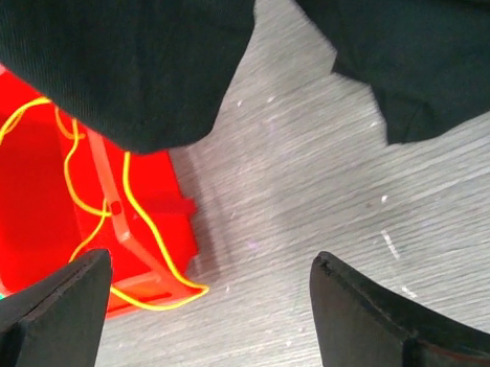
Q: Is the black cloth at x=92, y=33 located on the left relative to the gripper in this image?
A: yes
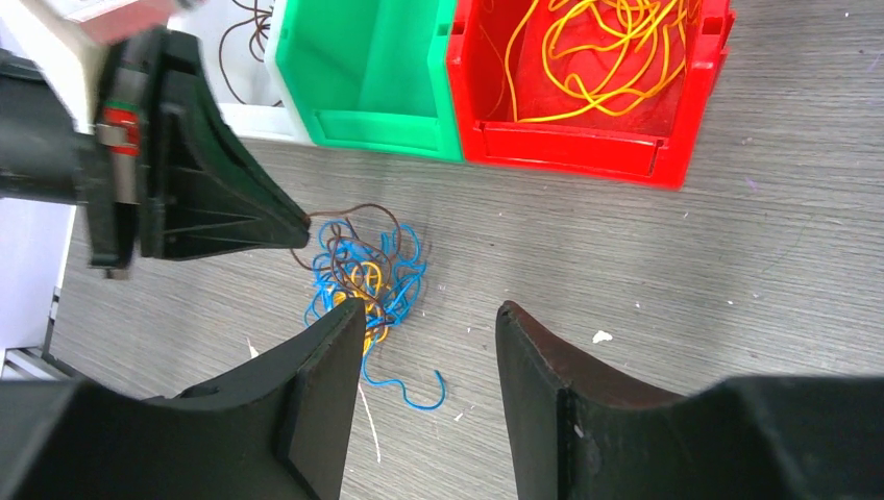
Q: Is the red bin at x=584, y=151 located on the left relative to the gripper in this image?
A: no
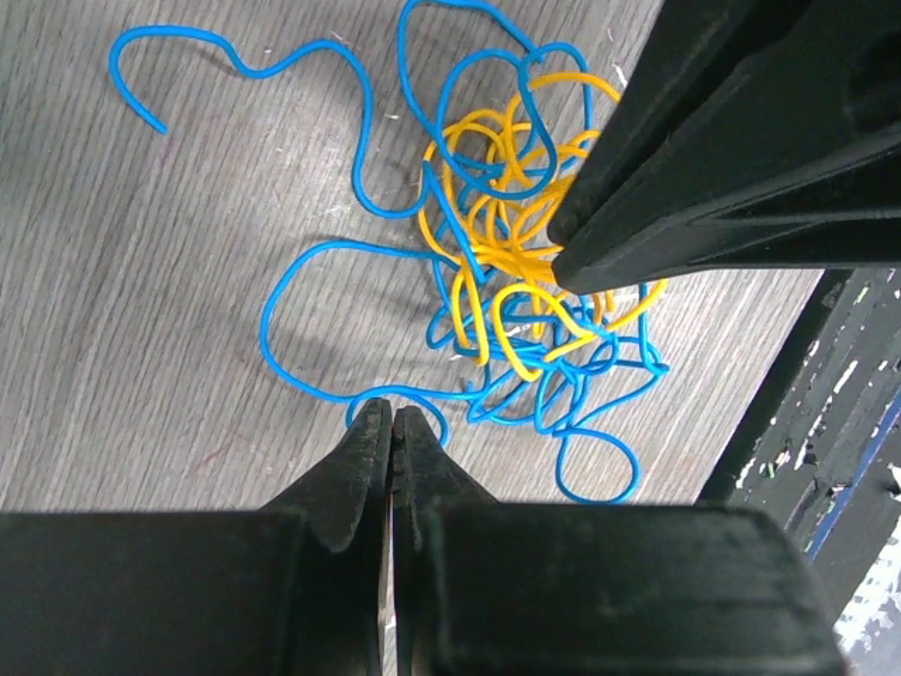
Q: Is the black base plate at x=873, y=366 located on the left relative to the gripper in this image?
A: no
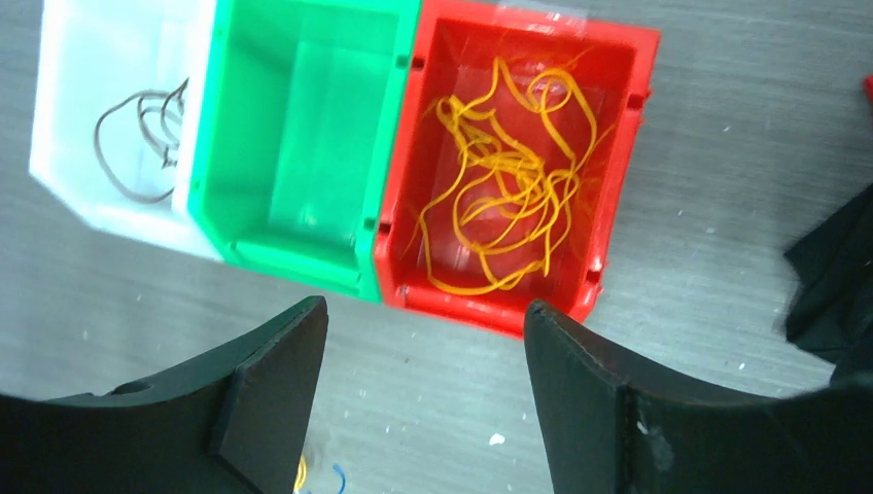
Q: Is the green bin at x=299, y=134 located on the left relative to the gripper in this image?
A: yes
